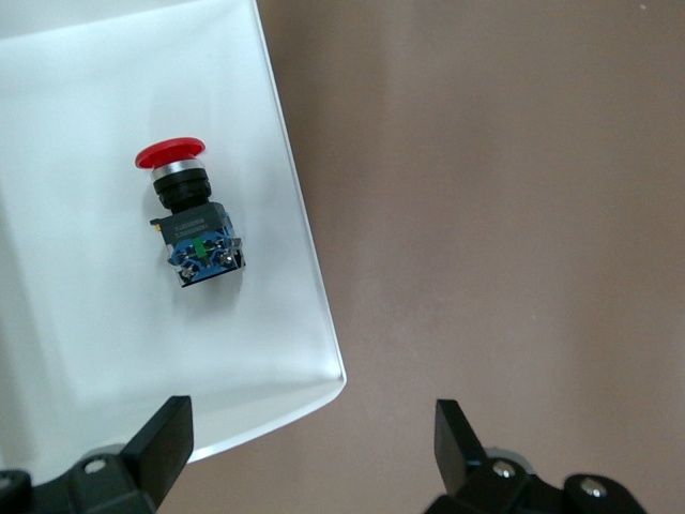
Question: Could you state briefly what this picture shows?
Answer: The picture shows a red-headed push-button switch lying in a white tray on a brown surface, with black gripper jaws at the bottom edge.

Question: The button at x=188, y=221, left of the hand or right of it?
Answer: Left

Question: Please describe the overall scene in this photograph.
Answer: A white tray rests on a plain brown surface and holds a push-button switch with a red mushroom-shaped head, a black body and a blue section at its base. The black jaws of a gripper are visible along the bottom edge, one of them in front of the tray. The rest of the brown surface in view appears clear.

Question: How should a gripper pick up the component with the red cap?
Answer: It should close gently on opposite sides of the black body, avoiding pressure on the red cap and the terminals at the base.

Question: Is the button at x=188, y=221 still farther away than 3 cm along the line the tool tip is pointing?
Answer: Yep

